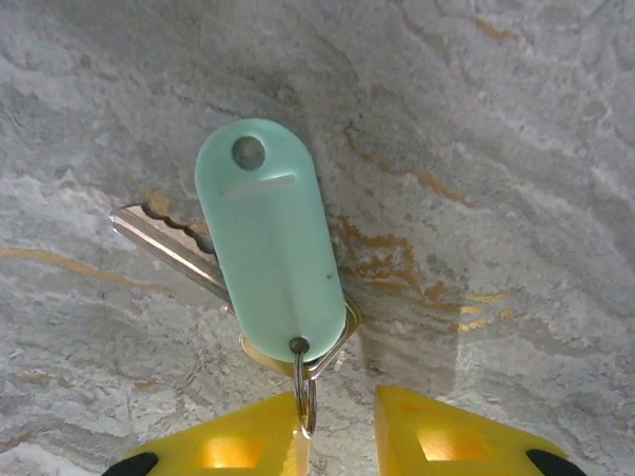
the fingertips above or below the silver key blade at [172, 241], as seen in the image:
below
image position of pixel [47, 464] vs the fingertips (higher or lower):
lower
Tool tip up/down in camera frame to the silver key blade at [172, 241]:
up
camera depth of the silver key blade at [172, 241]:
0.08 m
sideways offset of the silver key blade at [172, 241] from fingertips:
left: 0.03 m
